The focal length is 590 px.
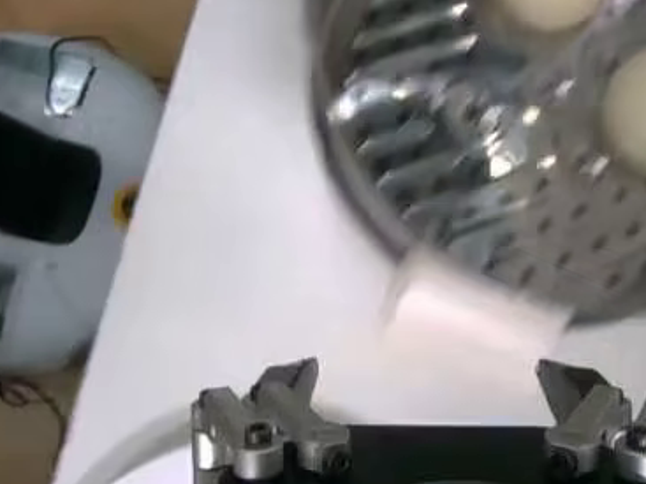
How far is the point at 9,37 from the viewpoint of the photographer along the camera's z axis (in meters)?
1.120

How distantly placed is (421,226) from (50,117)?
95.2 centimetres

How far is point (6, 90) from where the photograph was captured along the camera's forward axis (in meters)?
1.139

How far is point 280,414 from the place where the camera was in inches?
6.61

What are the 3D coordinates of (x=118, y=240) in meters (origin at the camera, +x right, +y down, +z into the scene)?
(-0.332, -0.003, 1.015)

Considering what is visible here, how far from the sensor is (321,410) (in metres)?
0.457

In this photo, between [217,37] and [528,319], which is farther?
[217,37]

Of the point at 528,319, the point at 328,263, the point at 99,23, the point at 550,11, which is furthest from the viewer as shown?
the point at 99,23

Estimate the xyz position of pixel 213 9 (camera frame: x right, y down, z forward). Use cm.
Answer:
(-9.4, -20.5, 53.0)

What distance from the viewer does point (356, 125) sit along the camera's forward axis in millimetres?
346

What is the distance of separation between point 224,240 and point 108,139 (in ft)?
2.128

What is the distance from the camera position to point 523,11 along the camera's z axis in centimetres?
34.8

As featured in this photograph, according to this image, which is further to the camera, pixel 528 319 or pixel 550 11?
pixel 550 11

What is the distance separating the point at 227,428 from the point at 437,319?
0.146 metres

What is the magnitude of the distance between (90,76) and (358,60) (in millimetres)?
874

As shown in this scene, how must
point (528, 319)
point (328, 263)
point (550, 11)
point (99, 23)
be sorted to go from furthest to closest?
point (99, 23)
point (328, 263)
point (550, 11)
point (528, 319)

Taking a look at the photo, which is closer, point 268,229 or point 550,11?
point 550,11

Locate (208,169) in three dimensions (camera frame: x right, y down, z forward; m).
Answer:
(-0.092, -0.060, 0.498)

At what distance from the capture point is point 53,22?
54.32 inches

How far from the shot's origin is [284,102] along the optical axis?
0.509 metres

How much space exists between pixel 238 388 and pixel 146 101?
0.761 meters

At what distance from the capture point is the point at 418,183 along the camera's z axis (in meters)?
0.338

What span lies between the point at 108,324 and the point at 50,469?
91.2cm
